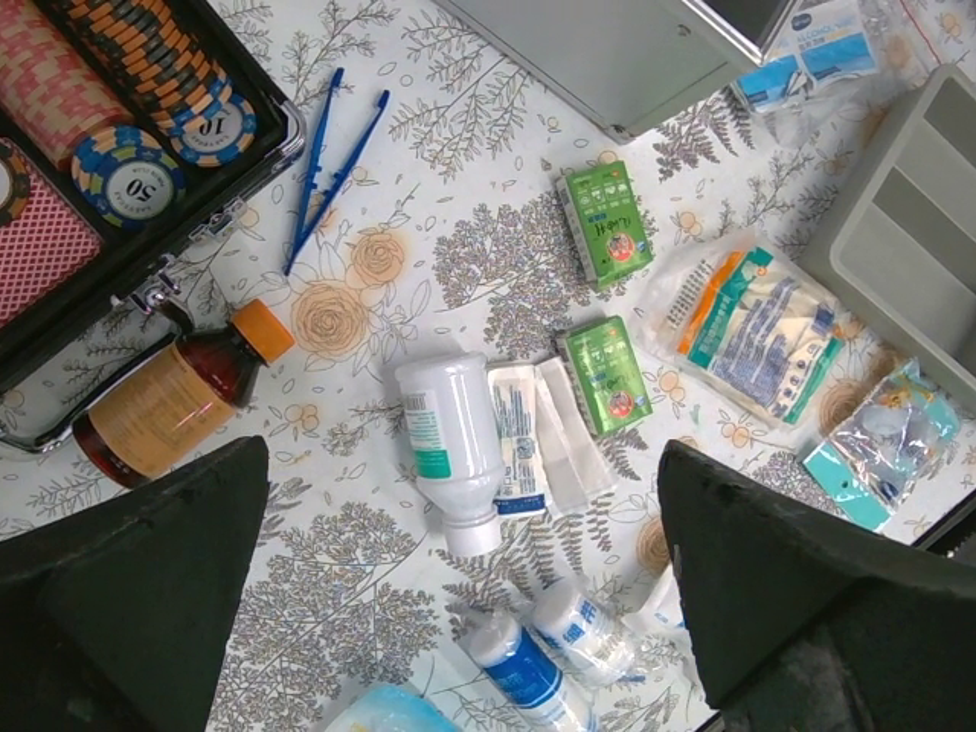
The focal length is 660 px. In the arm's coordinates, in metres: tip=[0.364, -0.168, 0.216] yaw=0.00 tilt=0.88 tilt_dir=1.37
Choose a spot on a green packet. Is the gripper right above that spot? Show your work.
Green packet: pixel (595, 349)
Spot straight below the gripper: (372, 401)
Offset right in the picture ≈ 0.119 m
Offset up in the picture ≈ 0.028 m
Picture right, in the arm's axes = (cos(yaw), sin(yaw)) = (cos(0.00), sin(0.00)) = (1.000, 0.000)
Picture up, in the arm's axes = (-sin(yaw), cos(yaw)) = (0.000, 1.000)
Move = offset right × picture right + offset up × picture up = 0.119 × (1.000, 0.000) + 0.028 × (0.000, 1.000) = (0.119, 0.028) m
New position = tip + move = (0.364, -0.168) + (0.119, 0.028) = (0.483, -0.140) m
Length of the move = √(0.119² + 0.028²) = 0.122 m
Lined up (within 0.02 m)? 0.122 ≥ 0.02, so no
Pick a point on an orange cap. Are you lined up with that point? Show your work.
Orange cap: pixel (255, 321)
Spot straight below the gripper: (372, 401)
Offset right in the picture ≈ -0.057 m
Offset up in the picture ≈ 0.039 m
Picture right, in the arm's axes = (cos(yaw), sin(yaw)) = (cos(0.00), sin(0.00)) = (1.000, 0.000)
Picture up, in the arm's axes = (-sin(yaw), cos(yaw)) = (0.000, 1.000)
Move = offset right × picture right + offset up × picture up = -0.057 × (1.000, 0.000) + 0.039 × (0.000, 1.000) = (-0.057, 0.039) m
New position = tip + move = (0.364, -0.168) + (-0.057, 0.039) = (0.307, -0.129) m
Length of the move = √((-0.057)² + 0.039²) = 0.069 m
Lined up (within 0.02 m)? 0.069 ≥ 0.02, so no
